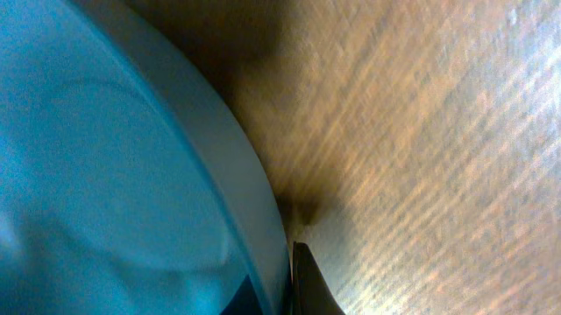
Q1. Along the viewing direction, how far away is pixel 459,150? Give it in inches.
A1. Close to 2.9 inches.

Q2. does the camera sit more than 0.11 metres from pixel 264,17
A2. No.

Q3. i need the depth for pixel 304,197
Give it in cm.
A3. It's about 9.7 centimetres away.

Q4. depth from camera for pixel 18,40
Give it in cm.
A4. Its depth is about 10.4 centimetres.

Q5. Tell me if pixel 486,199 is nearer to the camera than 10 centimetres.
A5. Yes.

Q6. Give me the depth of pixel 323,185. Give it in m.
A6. That's 0.093 metres.

